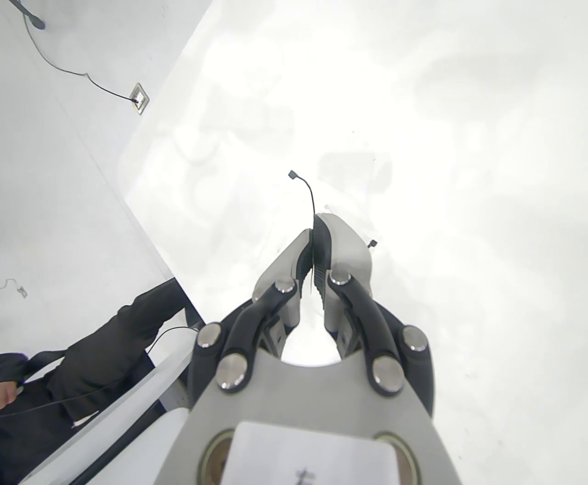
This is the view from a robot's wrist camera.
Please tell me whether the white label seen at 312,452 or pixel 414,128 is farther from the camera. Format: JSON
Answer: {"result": "pixel 414,128"}
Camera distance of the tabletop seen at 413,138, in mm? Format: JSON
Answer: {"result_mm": 181}
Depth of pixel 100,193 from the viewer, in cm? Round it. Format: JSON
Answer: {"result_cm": 137}
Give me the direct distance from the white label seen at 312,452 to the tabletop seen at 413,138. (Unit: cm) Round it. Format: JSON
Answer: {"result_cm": 21}
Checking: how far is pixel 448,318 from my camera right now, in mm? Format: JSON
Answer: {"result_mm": 197}
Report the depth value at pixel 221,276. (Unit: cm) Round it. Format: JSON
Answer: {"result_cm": 28}
